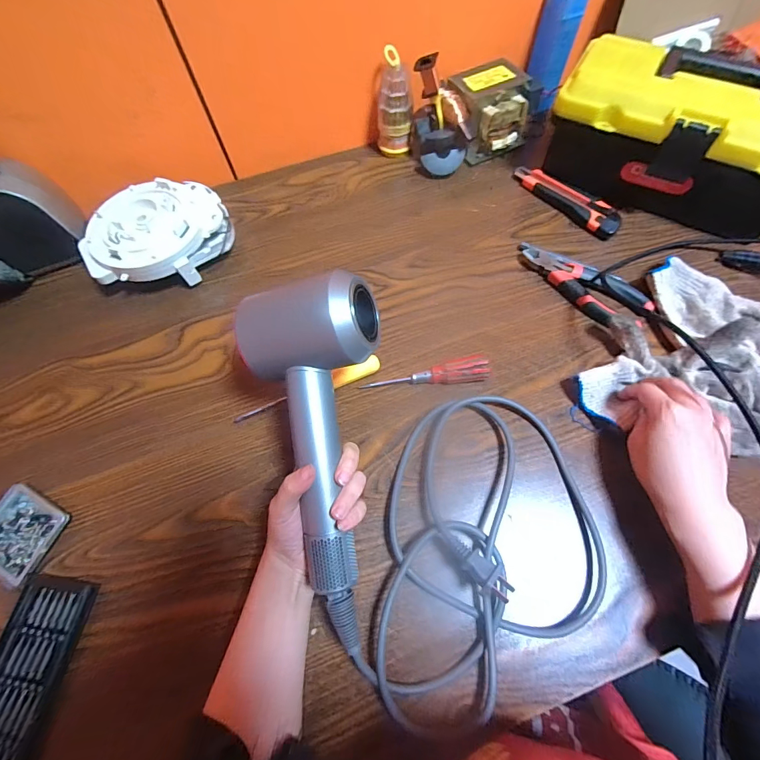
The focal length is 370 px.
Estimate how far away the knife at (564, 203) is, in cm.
49.5
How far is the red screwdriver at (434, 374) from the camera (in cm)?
40.5
